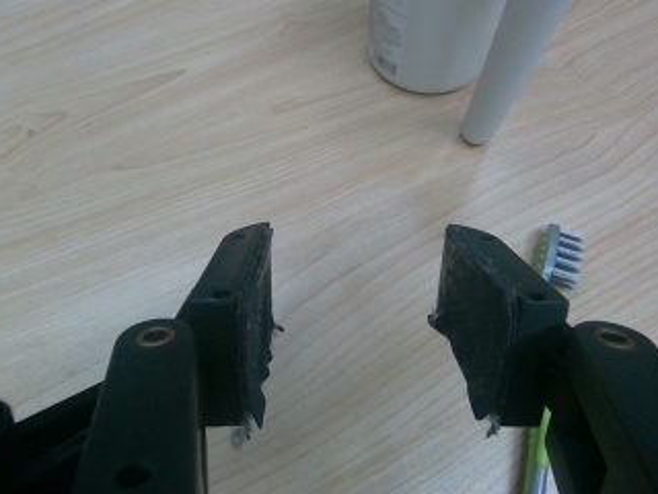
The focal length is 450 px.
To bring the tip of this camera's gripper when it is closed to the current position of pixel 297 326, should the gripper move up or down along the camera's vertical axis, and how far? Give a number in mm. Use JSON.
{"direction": "down", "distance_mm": 28}

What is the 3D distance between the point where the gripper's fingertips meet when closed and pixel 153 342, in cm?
5.6

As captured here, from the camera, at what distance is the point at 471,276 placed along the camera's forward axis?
0.091 meters

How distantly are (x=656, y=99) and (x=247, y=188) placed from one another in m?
0.236

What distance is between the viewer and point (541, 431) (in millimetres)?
173

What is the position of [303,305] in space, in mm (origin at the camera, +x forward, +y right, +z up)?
(202, -12, -27)

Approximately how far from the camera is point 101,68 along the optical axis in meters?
0.264

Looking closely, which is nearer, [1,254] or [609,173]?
[1,254]

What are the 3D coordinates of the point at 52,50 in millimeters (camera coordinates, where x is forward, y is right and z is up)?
(271, -172, 122)

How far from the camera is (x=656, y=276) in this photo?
0.211 m

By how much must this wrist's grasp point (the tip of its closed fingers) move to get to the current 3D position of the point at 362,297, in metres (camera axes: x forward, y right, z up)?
(0.091, 0.009, -0.015)

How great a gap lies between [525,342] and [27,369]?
0.203 m

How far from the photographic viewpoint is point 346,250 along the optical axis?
0.704ft

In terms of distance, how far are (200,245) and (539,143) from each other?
0.186m

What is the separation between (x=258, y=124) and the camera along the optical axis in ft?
0.809

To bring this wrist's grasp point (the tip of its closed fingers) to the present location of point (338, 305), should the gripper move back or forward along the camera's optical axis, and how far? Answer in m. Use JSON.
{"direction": "forward", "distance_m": 0.089}

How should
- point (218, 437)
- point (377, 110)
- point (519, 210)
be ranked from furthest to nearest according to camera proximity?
point (377, 110)
point (519, 210)
point (218, 437)

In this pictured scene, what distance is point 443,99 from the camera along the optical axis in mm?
255

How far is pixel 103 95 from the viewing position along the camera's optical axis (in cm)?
25.5

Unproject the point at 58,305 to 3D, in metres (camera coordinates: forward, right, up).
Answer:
(0.201, -0.125, -0.027)

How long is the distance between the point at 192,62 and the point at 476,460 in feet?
0.842

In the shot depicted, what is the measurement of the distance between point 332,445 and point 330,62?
0.687ft

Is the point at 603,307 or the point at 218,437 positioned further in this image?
the point at 603,307

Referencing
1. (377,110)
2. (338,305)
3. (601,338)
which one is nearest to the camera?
(601,338)

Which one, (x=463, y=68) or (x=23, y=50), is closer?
(x=463, y=68)

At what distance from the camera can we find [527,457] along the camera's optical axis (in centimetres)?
17.6

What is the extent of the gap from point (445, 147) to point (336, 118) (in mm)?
61
